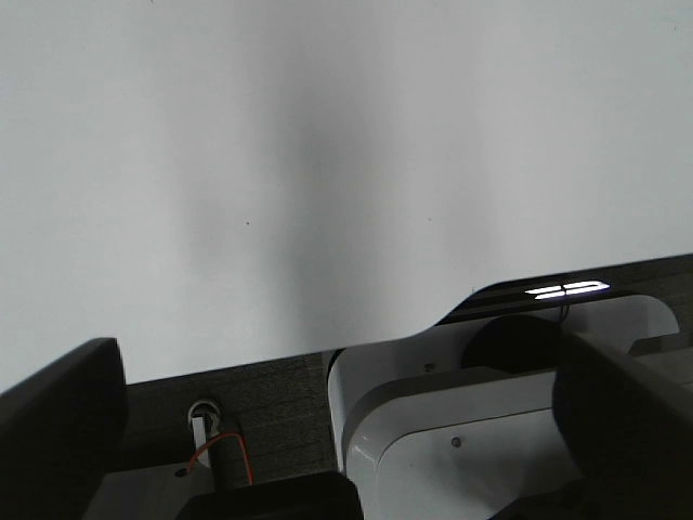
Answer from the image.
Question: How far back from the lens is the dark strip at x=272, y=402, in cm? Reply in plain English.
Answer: Measured from the camera, the dark strip at x=272, y=402 is 123.2 cm away.

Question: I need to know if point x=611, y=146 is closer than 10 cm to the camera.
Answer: no

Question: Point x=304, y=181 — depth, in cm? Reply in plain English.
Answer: Point x=304, y=181 sits 30.1 cm from the camera.

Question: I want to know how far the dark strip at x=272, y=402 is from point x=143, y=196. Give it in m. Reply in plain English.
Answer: The estimated distance from point x=143, y=196 to the dark strip at x=272, y=402 is 1.024 m.

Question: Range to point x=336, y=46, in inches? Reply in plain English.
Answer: The estimated depth of point x=336, y=46 from the camera is 11.4 in.

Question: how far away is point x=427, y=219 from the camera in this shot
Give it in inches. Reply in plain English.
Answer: The z-distance from the camera to point x=427, y=219 is 12.3 in.

